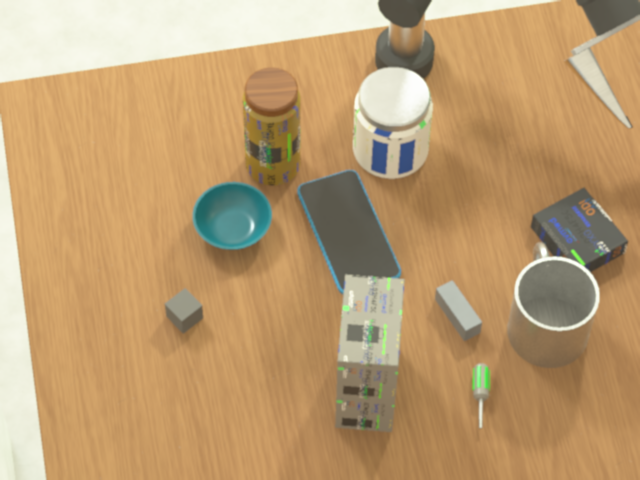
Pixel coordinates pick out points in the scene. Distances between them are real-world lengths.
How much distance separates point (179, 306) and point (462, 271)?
0.32 meters

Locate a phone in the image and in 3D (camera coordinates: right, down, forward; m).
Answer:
(347, 228), at (0.031, -0.013, 2.101)

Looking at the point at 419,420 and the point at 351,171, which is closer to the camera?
the point at 419,420

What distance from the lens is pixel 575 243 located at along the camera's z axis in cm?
207.1

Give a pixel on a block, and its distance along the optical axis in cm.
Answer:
(184, 310), 202.2 cm

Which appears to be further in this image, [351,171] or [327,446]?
[351,171]

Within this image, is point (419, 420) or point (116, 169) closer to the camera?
point (419, 420)

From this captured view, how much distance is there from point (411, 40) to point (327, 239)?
0.26 meters

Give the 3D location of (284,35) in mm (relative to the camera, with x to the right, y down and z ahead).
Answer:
(-65, -374, 3439)

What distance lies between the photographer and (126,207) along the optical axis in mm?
2123

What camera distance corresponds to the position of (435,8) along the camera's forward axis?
347.4cm

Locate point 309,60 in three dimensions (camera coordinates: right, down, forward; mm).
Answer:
(-12, -213, 2232)

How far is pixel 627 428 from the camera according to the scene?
6.515ft

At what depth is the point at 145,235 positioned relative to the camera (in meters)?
2.10

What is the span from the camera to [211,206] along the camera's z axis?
2.11 meters

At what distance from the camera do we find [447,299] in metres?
2.04

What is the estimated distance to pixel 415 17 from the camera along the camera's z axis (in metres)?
2.10

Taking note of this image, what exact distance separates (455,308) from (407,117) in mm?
216

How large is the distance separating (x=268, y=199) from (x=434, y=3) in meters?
1.43
